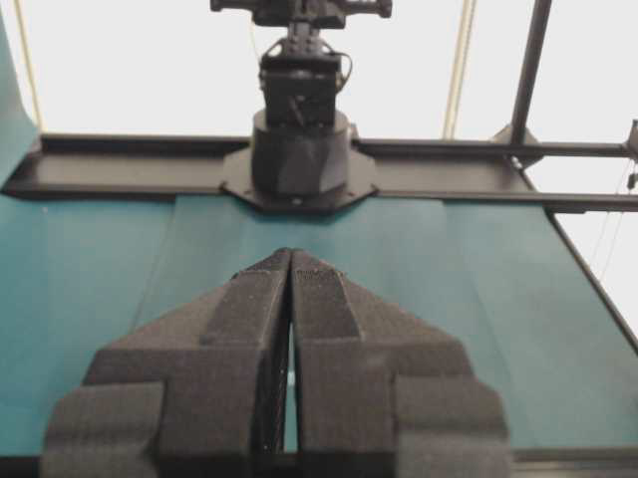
Question: How far away from the viewer does the spot at (x=205, y=266) sit?
Answer: The distance from the camera to the spot at (x=205, y=266) comes out to 692 millimeters.

Question: What's the depth to the spot at (x=410, y=21)?
Answer: The spot at (x=410, y=21) is at a depth of 1074 millimeters.

Question: How much farther away does the spot at (x=359, y=107) sit than the spot at (x=534, y=62)?
Answer: The depth of the spot at (x=359, y=107) exceeds that of the spot at (x=534, y=62) by 209 millimeters.

Question: Between the spot at (x=44, y=318) and the spot at (x=563, y=221), what's closest to the camera?
Answer: Between the spot at (x=563, y=221) and the spot at (x=44, y=318), the nearer to the camera turns out to be the spot at (x=44, y=318).

Question: What depth does the camera see the spot at (x=431, y=343) at?
Answer: The distance from the camera to the spot at (x=431, y=343) is 96 millimeters.

